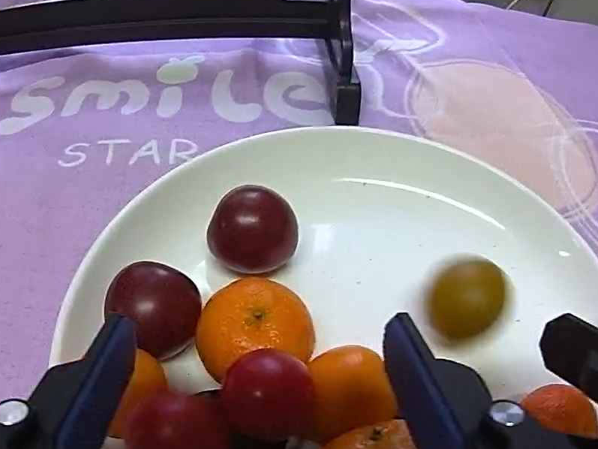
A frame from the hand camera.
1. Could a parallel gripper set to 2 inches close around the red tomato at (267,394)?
Yes.
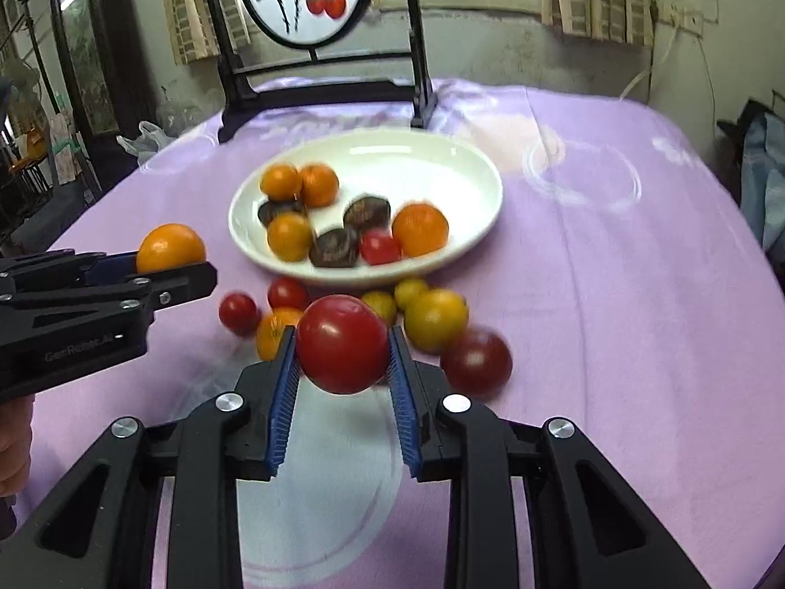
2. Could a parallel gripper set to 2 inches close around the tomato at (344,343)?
Yes.
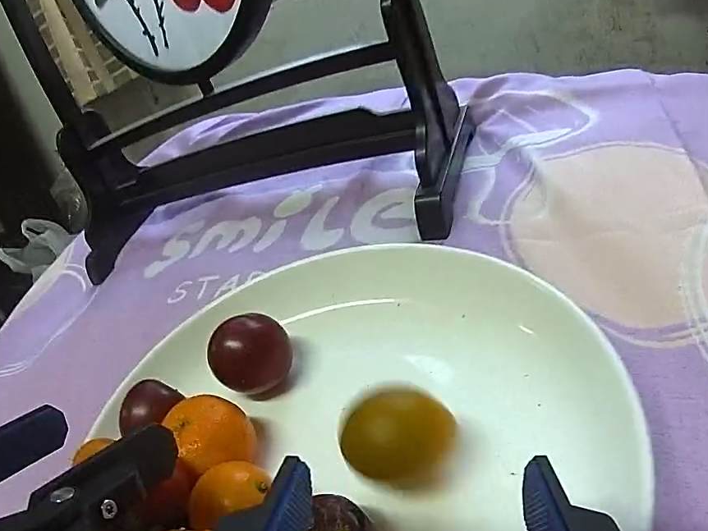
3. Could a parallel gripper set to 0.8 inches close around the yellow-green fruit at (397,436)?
No.
